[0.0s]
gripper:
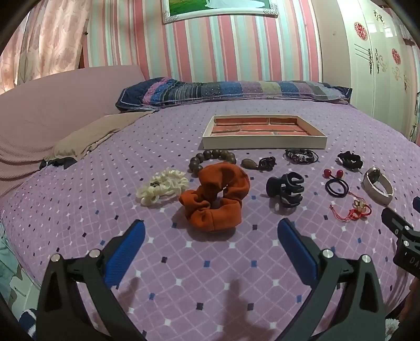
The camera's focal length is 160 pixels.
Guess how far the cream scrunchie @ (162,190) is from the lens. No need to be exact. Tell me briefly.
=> I'd estimate 222 mm.
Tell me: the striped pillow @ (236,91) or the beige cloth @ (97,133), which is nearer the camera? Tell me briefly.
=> The beige cloth, I think.
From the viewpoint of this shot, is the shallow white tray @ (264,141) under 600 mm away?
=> yes
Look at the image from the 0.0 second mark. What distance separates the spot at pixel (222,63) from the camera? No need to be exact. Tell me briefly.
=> 1548 mm.
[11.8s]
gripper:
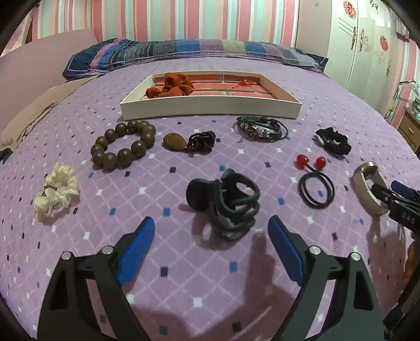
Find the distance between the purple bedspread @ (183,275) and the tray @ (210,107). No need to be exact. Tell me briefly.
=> That's roughly 237 mm.
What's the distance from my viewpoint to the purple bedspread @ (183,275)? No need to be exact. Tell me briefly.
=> The depth is 102 mm.
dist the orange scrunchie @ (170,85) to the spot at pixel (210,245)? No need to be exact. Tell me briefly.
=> Estimated: 280 mm.
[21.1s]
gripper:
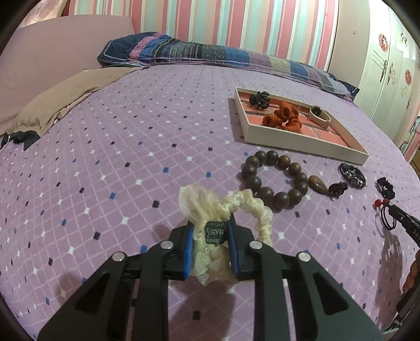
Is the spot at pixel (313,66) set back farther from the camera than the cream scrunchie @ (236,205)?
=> yes
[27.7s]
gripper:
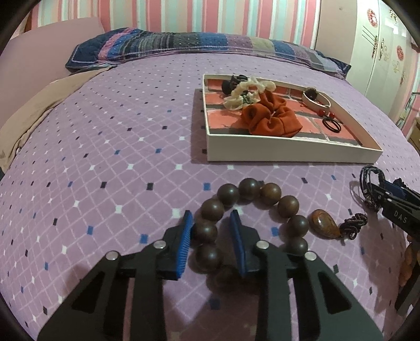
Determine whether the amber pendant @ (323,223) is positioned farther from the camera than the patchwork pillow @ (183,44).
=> no
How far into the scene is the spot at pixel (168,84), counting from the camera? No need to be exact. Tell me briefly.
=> The spot at pixel (168,84) sits about 356 mm away.
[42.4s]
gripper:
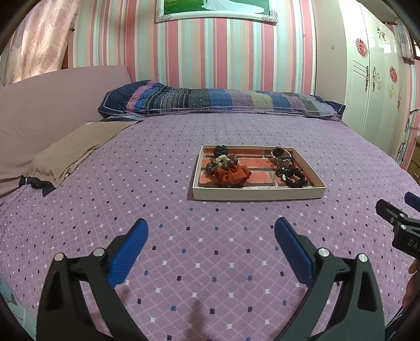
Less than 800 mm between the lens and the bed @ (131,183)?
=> yes
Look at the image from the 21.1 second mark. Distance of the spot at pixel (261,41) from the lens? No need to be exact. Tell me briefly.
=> 1209 mm from the camera.
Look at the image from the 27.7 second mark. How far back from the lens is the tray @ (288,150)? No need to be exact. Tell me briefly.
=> Around 162 mm.
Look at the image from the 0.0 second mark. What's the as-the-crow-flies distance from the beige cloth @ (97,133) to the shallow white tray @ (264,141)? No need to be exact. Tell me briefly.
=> Close to 777 mm.
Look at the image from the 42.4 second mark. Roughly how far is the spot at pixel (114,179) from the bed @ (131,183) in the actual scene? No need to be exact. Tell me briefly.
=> 75 mm
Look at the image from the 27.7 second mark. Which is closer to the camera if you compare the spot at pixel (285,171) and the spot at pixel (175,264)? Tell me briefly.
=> The spot at pixel (175,264).
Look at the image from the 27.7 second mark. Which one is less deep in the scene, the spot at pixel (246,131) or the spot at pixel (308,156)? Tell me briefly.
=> The spot at pixel (308,156) is the nearer one.
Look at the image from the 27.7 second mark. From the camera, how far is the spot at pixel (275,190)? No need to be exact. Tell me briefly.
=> Depth: 128 mm.
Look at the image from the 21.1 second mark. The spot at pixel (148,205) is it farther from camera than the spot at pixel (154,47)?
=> no
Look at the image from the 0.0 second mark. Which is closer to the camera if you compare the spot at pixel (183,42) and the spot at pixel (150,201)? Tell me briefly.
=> the spot at pixel (150,201)
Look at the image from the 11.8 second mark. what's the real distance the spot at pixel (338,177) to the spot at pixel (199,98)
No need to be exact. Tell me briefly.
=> About 239 mm apart.
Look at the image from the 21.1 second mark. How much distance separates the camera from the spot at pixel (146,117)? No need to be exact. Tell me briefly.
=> Its depth is about 297 mm.
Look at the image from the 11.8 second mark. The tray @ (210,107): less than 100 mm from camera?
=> no
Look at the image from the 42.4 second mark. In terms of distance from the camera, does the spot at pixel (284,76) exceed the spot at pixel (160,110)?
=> yes
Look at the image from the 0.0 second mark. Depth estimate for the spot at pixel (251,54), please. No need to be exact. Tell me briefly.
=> 1446 mm or so.
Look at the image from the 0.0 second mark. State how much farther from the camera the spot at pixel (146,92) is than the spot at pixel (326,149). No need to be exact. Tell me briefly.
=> Estimated 939 mm.
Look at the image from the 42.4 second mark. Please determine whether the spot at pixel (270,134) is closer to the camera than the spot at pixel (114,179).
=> no
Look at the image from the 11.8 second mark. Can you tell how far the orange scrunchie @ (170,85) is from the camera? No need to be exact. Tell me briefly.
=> Somewhere near 271 mm.
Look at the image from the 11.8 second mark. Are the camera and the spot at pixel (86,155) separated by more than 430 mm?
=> no
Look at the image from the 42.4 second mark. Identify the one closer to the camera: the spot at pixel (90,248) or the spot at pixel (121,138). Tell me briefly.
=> That would be the spot at pixel (90,248).
